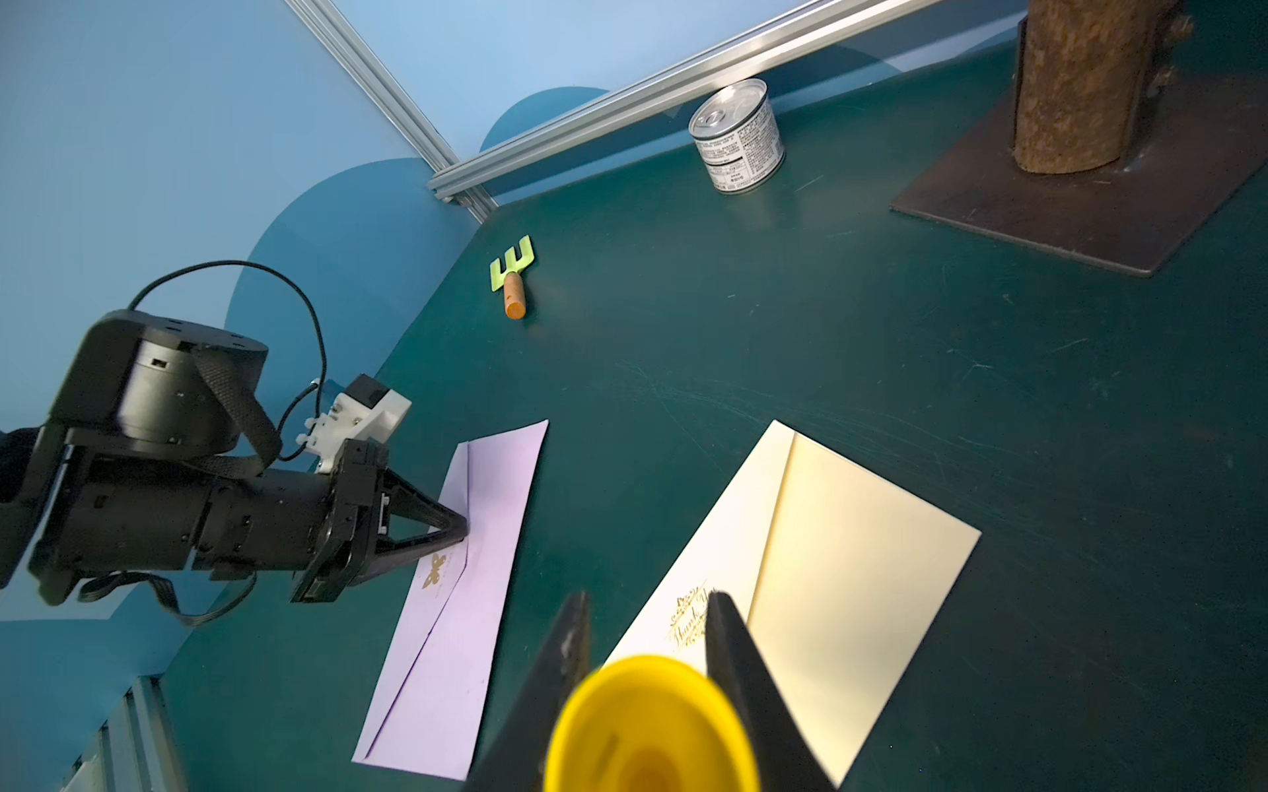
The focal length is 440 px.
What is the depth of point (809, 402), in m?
0.278
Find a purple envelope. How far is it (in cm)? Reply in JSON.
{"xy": [420, 730], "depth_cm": 28.3}
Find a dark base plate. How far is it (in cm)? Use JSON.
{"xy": [1116, 216], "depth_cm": 24.6}
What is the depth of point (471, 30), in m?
0.587
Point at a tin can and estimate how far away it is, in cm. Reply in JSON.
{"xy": [733, 127], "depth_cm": 41.0}
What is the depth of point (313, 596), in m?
0.291
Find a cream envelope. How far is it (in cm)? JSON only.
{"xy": [834, 556], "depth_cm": 22.2}
